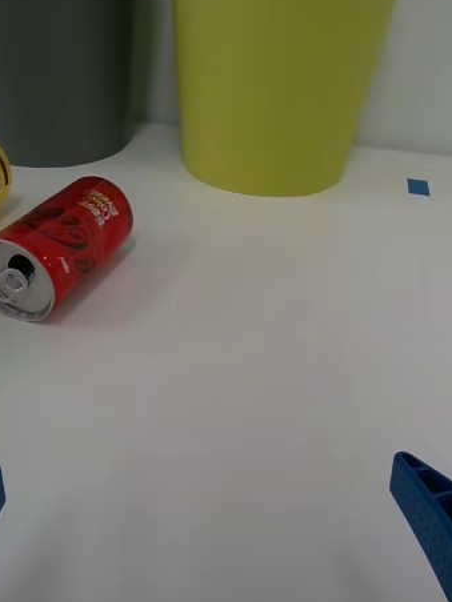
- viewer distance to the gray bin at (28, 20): 16.2 in
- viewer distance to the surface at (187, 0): 15.9 in
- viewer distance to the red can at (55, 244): 11.3 in
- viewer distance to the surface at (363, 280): 14.4 in
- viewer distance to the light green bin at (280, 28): 15.0 in
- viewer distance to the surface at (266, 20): 14.9 in
